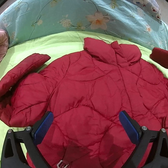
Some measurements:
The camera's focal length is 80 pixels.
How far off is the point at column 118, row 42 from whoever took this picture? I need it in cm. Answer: ~37.2 centimetres.
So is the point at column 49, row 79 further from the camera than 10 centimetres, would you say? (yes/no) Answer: Yes.
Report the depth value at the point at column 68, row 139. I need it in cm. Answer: ~16.1 centimetres.
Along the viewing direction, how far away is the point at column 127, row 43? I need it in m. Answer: ~0.370 metres.
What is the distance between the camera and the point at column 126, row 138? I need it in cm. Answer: ~15.0 centimetres.
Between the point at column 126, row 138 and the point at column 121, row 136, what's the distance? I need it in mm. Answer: ~14 millimetres.
